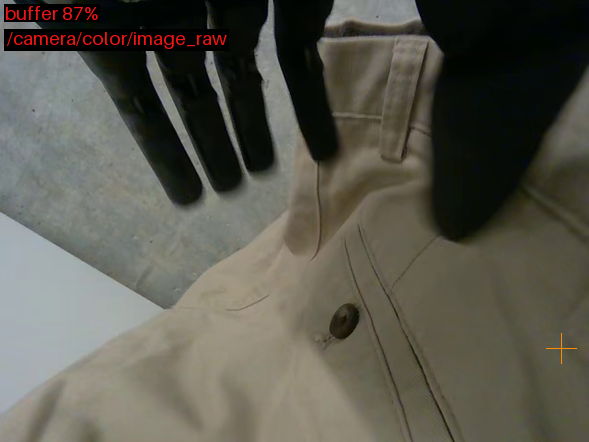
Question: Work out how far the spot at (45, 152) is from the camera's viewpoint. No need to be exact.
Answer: 423 mm.

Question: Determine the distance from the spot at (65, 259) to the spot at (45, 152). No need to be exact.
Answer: 129 mm.

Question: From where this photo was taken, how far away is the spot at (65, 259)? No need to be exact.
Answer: 419 mm.

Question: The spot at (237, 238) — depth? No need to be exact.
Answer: 487 mm.

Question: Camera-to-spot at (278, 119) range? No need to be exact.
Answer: 480 mm.

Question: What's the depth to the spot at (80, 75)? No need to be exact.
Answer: 422 mm.

